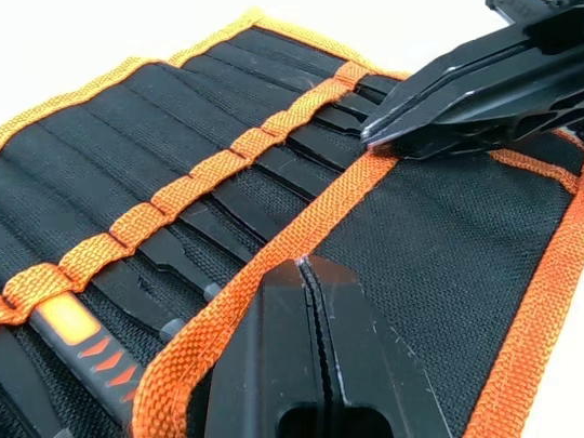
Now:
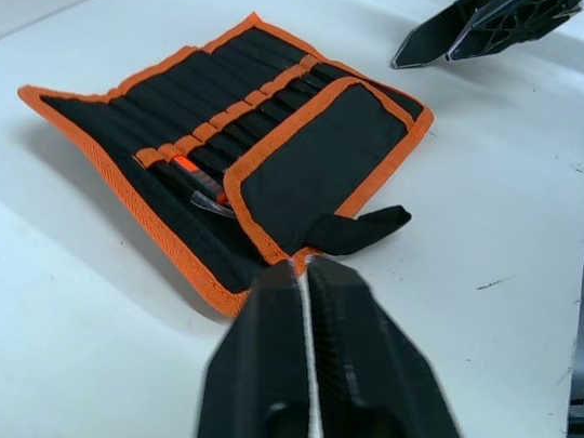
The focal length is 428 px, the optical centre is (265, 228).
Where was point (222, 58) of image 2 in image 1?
[196, 74]
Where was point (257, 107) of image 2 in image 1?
[256, 161]
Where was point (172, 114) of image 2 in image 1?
[78, 184]
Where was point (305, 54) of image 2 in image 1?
[344, 62]
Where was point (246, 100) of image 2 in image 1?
[233, 148]
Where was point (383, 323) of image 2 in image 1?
on the gripper
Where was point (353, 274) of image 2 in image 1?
on the gripper
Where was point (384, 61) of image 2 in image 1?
hidden
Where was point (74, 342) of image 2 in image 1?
out of view
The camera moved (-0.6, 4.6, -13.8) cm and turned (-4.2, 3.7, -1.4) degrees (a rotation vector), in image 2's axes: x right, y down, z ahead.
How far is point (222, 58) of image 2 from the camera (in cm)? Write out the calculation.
In image 1: (196, 74)
Lens distortion: small
With the camera's turn undone = (196, 74) rotated by (4.2, -3.7, 1.4) degrees = (169, 33)
Disparity in x = 169 − 222 = -53 px
Pixels from centre = 169 − 265 = -96 px
Depth = (focal length × move right − pixels from centre × move ahead) ÷ disparity = (428 × (-0.6) − (-96) × (-13.8)) ÷ (-53) = (-256.8 − 1324.8) ÷ (-53) = -1581.6 ÷ (-53) = 29.8 cm
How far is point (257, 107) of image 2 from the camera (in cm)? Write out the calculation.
In image 1: (256, 161)
Lens distortion: small
With the camera's turn undone = (256, 161) rotated by (4.2, -3.7, 1.4) degrees = (230, 128)
Disparity in x = 230 − 257 = -27 px
Pixels from centre = 230 − 265 = -35 px
Depth = (focal length × move right − pixels from centre × move ahead) ÷ disparity = (428 × (-0.6) − (-35) × (-13.8)) ÷ (-27) = (-256.8 − 483) ÷ (-27) = -739.8 ÷ (-27) = 27.4 cm
